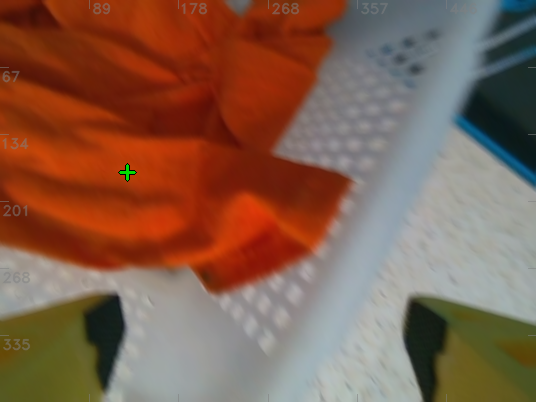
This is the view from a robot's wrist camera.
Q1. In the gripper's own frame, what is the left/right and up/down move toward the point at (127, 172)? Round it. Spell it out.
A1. left by six centimetres; up by zero centimetres

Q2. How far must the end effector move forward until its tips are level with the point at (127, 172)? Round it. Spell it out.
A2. seven centimetres

